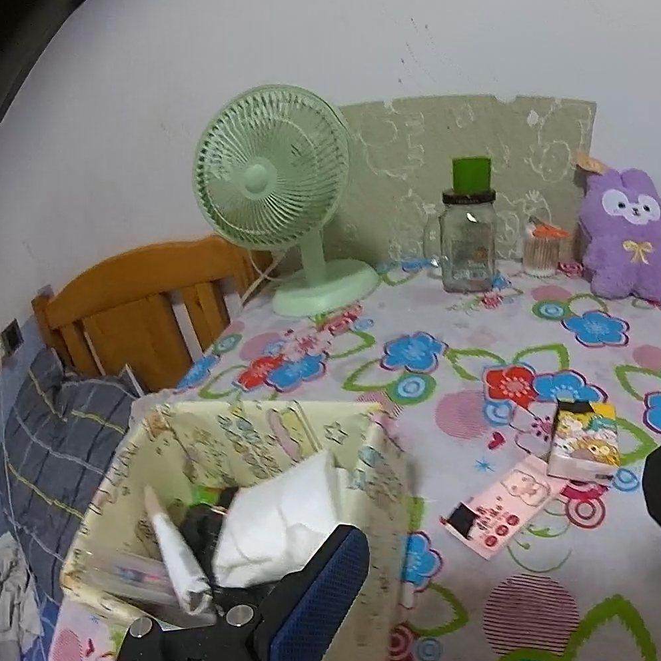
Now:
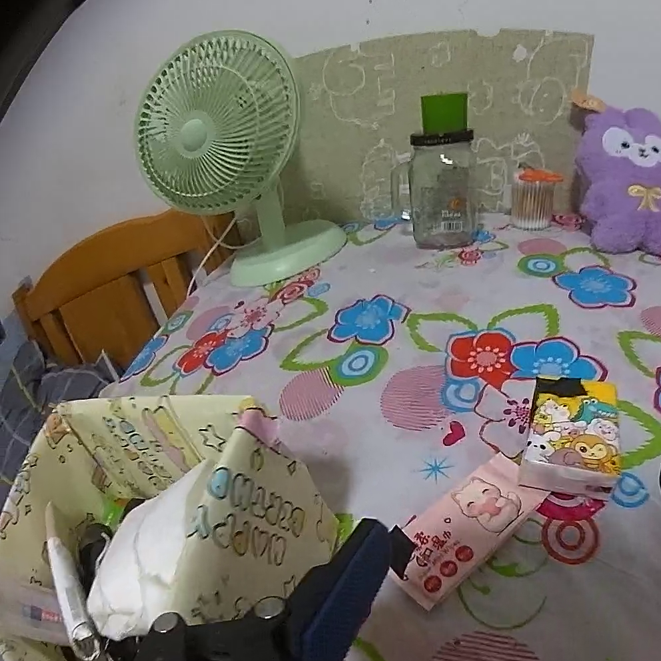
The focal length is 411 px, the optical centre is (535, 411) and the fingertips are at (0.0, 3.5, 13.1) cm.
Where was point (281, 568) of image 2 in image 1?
[392, 522]
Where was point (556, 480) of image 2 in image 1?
[575, 470]
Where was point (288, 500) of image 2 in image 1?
[396, 477]
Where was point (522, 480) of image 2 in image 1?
[550, 471]
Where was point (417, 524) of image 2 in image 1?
[476, 501]
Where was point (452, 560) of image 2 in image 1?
[504, 524]
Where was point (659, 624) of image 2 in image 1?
[651, 569]
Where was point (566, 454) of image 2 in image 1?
[582, 452]
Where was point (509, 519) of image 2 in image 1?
[542, 497]
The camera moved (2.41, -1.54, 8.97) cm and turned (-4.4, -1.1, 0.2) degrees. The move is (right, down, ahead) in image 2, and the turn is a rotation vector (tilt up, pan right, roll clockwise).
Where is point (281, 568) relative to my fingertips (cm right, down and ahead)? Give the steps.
In image 1: (392, 522)
Lens distortion: too large to triangulate
Depth by eye ≈ 13.0 cm
Right of the camera ≈ -10.0 cm
Down from the camera ≈ 6.1 cm
Offset = (right, down, depth) - fingertips = (-10.0, 6.1, 13.0) - (0.0, 3.5, 13.1) = (-10.0, 2.6, -0.1) cm
Would the fingertips close on that exact spot? no
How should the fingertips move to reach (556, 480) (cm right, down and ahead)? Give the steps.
In image 1: (575, 470)
Lens distortion: small
With the camera's turn undone = (575, 470) rotated by (4.4, 1.1, -0.2) degrees = (583, 438)
Parallax in y = 438 - 480 = -42 px
Pixels from centre = 438 - 411 = 27 px
Depth = (focal length * move down - pixels from centre * move ahead) / parallax = (411 * (-1.54) - 27 * 8.97) / (-42) = (-632.94 - 242.19) / (-42) = -875.13 / (-42) = 20.8 cm
Right of the camera = (x - centre x) * depth / focal length = (556 - 535) * 20.8 / 411 = 1.1 cm
Down from the camera = (y - centre y) * depth / focal length = (480 - 411) * 20.8 / 411 = 3.5 cm
Offset = (right, down, depth) - fingertips = (1.1, 3.5, 20.8) - (0.0, 3.5, 13.1) = (1.1, 0.0, 7.7) cm
Would the fingertips close on that exact spot? no
